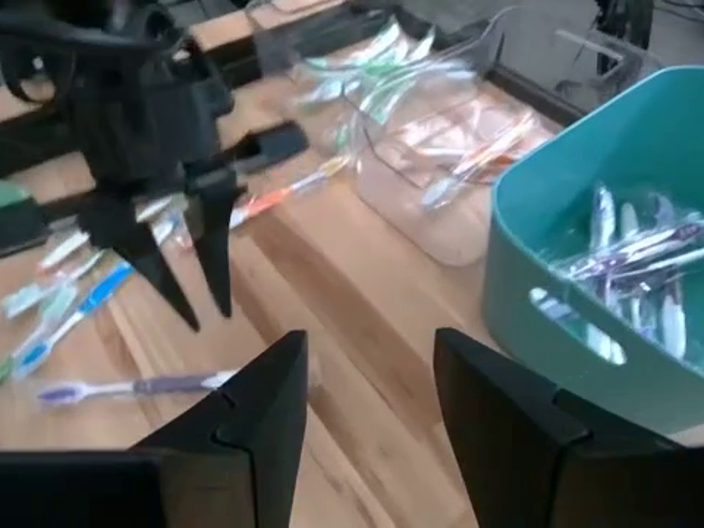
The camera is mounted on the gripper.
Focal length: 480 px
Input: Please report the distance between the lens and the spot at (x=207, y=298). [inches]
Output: Depth: 15.2in.
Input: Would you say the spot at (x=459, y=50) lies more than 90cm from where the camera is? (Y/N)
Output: N.
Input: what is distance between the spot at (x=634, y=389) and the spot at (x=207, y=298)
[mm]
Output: Estimated: 303mm.
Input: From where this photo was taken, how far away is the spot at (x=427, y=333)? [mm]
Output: 368mm or so.
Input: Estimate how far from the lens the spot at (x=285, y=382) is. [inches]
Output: Roughly 3.0in.
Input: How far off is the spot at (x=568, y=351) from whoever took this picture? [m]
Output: Roughly 0.292m.
